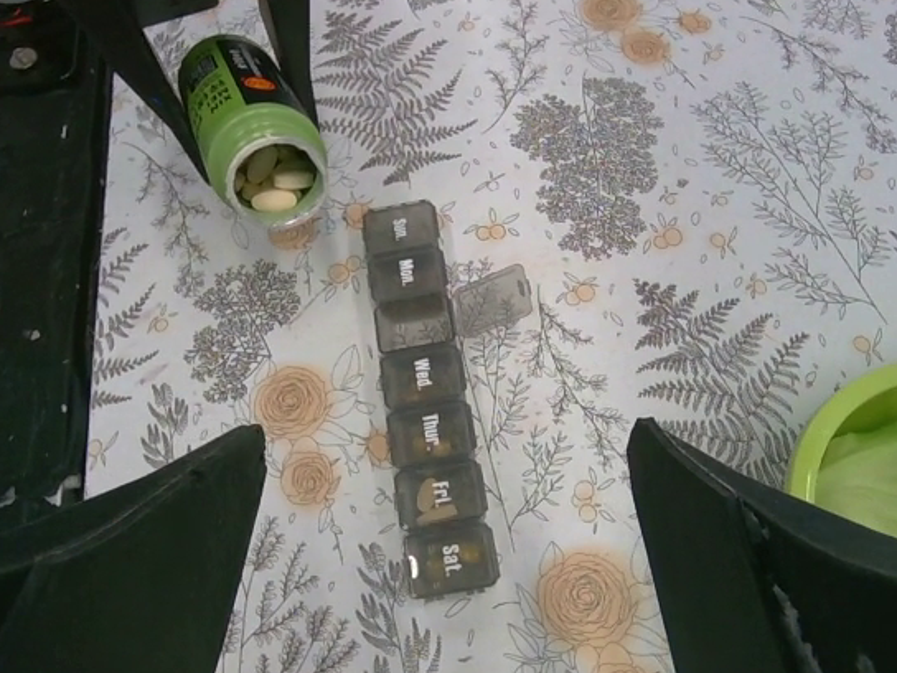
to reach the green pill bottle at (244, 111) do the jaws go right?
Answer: no
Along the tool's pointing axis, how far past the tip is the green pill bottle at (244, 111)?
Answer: 153 mm
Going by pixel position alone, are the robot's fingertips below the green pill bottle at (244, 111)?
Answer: yes
